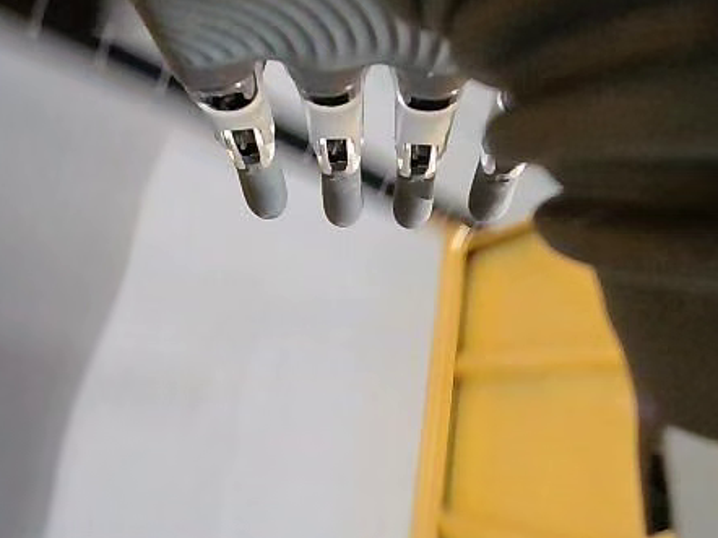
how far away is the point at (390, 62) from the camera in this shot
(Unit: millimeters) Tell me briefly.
In this image, the depth of the point at (390, 62) is roughly 85 mm.
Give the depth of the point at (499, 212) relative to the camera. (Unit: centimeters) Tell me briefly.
From the lens, the point at (499, 212) is about 16.4 cm away.
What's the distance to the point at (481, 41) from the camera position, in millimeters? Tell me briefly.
Along the camera's viewing axis, the point at (481, 41) is 63 mm out.
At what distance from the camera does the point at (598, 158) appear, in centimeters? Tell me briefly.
Along the camera's viewing axis, the point at (598, 158) is 5.7 cm out.
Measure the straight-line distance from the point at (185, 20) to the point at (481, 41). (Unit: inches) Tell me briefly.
Straight-line distance, the point at (185, 20) to the point at (481, 41): 2.1 in.
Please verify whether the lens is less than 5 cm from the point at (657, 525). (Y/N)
N
